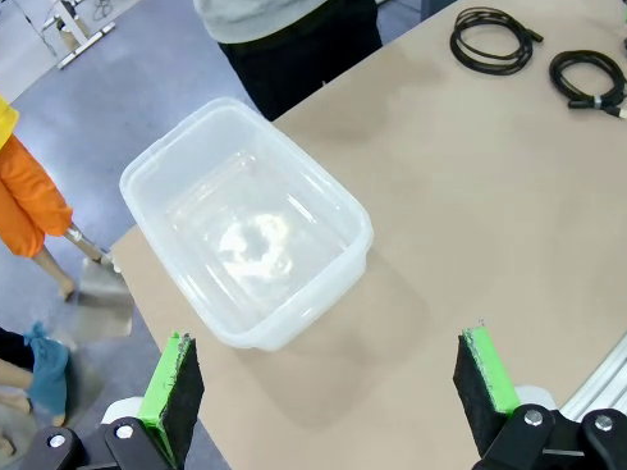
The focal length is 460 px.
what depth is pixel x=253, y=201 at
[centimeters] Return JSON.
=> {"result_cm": 67.3}
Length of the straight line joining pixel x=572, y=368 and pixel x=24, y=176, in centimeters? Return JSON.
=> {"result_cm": 162.3}
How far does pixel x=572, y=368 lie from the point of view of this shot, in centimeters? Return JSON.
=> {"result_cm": 46.6}
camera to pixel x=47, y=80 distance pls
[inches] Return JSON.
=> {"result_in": 112.9}
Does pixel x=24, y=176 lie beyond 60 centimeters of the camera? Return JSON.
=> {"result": true}
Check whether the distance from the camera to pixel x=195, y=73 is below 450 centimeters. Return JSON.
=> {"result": true}
